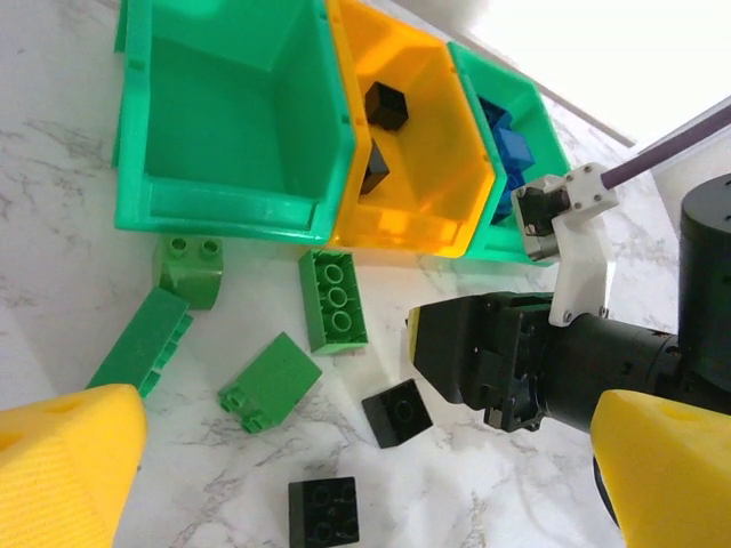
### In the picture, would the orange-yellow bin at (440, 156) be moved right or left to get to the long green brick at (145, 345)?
Left

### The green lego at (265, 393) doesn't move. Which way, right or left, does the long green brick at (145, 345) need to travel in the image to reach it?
Right

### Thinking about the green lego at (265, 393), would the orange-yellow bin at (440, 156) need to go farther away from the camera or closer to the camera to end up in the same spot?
Closer

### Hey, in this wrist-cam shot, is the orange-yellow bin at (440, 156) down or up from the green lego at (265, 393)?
Up

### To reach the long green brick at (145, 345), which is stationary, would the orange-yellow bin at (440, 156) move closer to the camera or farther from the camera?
Closer

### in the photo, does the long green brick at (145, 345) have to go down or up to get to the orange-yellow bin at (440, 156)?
Up

